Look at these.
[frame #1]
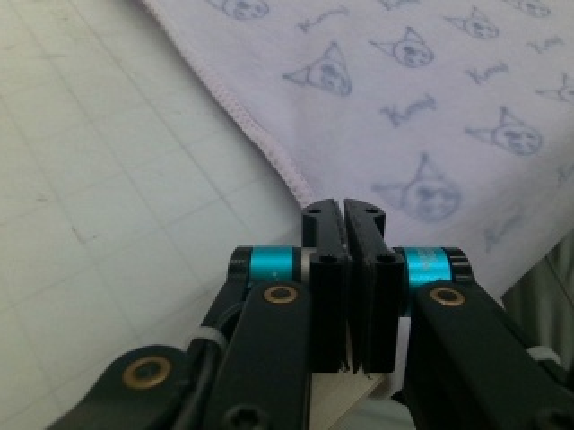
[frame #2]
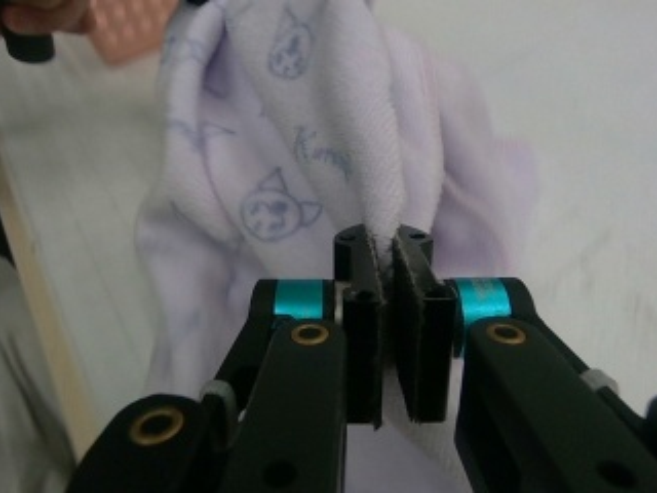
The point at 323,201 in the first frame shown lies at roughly ten centimetres from the camera.
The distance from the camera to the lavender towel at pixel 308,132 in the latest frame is fifteen centimetres.
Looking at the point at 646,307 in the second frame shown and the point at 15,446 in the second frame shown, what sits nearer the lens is the point at 646,307 in the second frame shown.
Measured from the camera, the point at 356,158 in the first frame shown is thirteen centimetres away.
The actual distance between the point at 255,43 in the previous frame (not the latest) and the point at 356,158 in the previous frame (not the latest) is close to seven centimetres.
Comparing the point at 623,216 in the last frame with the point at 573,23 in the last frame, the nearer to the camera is the point at 623,216 in the last frame.
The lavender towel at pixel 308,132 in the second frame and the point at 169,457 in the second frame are twelve centimetres apart.
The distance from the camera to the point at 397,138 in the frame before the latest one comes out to fourteen centimetres.
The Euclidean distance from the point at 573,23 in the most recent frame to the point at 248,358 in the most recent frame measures thirty-five centimetres.
